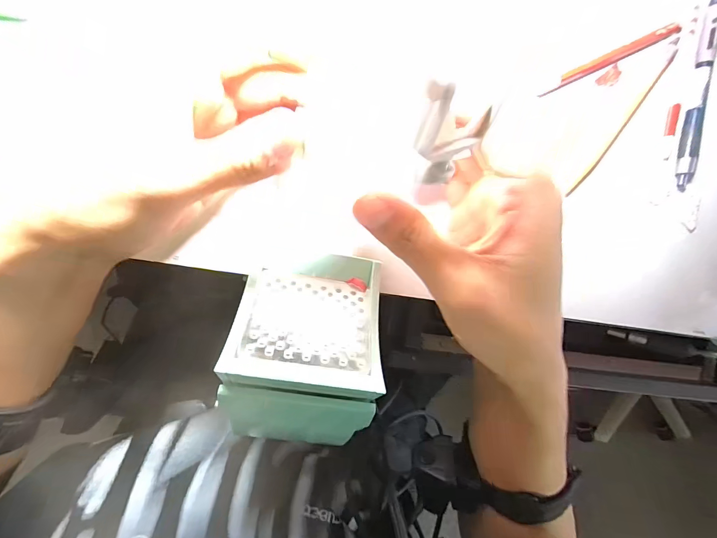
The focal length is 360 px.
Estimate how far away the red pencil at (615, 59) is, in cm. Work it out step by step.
Opposite edges: (538, 95), (681, 27)
Physical size parallel to the image plane ≈ 10.9 cm
Apparent size = sqrt((681 - 538)^2 + (95 - 27)^2) = 158 px
Distance from the camera = focal length * physical size / apparent size = 360 * 10.9 / 158 = 24.8 cm
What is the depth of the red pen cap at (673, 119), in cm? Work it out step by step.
Opposite edges: (675, 103), (669, 136)
Physical size parallel to the image plane ≈ 2.4 cm
Apparent size = sqrt((675 - 669)^2 + (136 - 103)^2) = 34 px
Distance from the camera = focal length * physical size / apparent size = 360 * 2.4 / 34 = 25.4 cm
